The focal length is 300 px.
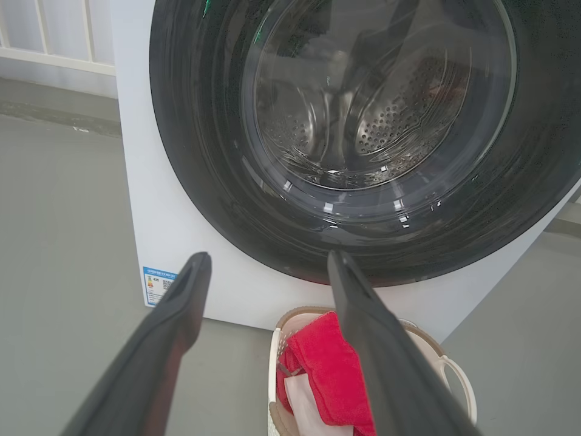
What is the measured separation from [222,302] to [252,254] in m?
0.182

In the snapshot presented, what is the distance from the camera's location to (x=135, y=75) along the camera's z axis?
1.126ft

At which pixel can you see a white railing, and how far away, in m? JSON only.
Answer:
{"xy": [1, 50], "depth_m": 1.017}

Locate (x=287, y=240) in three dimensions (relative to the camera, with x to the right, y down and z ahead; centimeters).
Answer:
(-0.5, 3.2, 43.0)

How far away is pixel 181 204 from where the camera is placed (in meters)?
0.444

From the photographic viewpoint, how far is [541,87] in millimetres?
307

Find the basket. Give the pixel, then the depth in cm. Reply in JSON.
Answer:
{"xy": [454, 370], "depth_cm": 49.8}

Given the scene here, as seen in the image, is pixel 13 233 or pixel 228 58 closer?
pixel 228 58

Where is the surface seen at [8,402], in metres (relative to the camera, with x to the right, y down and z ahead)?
(-0.444, 0.295, 0.424)

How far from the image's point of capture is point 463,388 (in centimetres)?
48.7

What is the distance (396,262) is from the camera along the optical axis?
1.410 ft

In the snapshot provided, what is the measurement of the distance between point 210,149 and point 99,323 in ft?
1.494

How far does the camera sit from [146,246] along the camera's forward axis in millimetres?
499

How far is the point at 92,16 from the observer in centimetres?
98.2

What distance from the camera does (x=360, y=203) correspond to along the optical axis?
0.448 metres

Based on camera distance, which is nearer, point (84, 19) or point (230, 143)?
point (230, 143)

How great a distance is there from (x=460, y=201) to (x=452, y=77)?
149mm

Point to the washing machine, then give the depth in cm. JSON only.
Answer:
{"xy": [172, 199], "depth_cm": 43.9}

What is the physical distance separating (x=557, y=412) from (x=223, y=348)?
689 mm

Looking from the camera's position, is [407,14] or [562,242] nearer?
[407,14]
